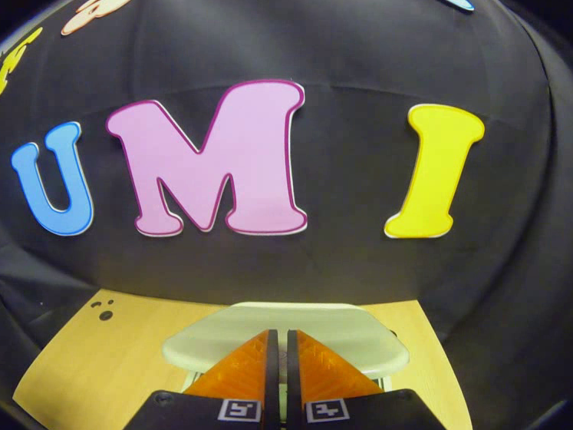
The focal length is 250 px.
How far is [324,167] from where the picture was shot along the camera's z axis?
0.392m

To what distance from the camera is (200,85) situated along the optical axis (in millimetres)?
324

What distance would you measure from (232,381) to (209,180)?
37.3cm

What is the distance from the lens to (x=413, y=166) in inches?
14.98

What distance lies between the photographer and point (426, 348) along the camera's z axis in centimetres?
45.1

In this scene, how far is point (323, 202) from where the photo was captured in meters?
0.425

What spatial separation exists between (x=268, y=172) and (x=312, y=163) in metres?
0.072

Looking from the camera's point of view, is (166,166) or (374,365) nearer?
(374,365)

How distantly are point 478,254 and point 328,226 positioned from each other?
1.381 feet

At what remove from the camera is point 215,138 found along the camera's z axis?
1.206 feet

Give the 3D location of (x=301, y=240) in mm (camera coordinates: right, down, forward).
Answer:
(30, 56, 473)

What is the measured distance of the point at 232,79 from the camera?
1.056ft

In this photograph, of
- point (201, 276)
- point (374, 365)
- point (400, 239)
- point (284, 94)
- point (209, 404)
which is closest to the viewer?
point (209, 404)

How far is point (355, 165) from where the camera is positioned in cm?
38.8

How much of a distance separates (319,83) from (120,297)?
89.9 cm

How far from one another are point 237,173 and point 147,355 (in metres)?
0.552

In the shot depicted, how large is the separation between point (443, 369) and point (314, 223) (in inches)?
19.72

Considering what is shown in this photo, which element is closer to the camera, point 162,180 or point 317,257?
point 162,180

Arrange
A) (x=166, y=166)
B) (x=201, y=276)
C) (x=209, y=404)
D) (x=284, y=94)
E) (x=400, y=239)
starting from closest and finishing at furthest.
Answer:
(x=209, y=404), (x=284, y=94), (x=166, y=166), (x=400, y=239), (x=201, y=276)

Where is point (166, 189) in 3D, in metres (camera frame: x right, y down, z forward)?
(-0.220, -0.057, 0.415)

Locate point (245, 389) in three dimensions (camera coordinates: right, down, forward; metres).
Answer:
(-0.016, 0.075, 0.071)

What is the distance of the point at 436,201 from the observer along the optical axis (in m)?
0.412

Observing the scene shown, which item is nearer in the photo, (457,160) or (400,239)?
(457,160)
